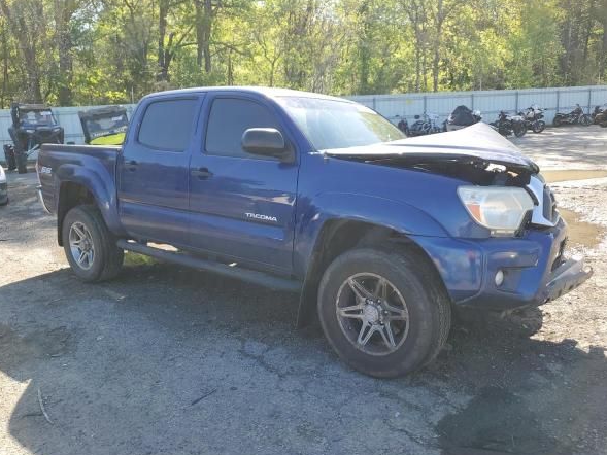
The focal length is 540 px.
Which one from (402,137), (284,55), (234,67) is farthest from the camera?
(234,67)

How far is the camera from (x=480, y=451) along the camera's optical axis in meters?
2.74

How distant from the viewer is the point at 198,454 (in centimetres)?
280

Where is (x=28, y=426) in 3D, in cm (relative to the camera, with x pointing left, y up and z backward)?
(158, -114, -311)

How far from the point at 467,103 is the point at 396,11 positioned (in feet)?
26.9

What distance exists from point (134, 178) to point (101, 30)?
26637 mm

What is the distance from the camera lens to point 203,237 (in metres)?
4.46

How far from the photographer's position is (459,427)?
296 cm

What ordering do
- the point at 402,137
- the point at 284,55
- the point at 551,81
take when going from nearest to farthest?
the point at 402,137
the point at 284,55
the point at 551,81

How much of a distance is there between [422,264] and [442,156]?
69 centimetres

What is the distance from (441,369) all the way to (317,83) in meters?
24.8

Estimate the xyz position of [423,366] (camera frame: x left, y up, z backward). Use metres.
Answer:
(-0.76, -0.89, -3.45)

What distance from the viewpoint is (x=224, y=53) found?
32.2 m

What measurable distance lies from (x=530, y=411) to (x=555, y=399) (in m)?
0.23

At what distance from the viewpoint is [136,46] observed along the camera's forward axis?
29.2m

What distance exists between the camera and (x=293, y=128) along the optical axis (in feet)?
12.9

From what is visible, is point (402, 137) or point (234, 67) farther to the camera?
point (234, 67)

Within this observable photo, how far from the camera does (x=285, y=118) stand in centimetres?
397

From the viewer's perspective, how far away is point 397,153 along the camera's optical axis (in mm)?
3332

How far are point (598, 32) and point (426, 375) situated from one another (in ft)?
157

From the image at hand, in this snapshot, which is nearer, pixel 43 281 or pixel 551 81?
pixel 43 281

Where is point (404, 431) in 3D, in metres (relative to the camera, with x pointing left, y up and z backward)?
(-0.55, -1.11, -2.94)

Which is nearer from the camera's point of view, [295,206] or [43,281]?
[295,206]
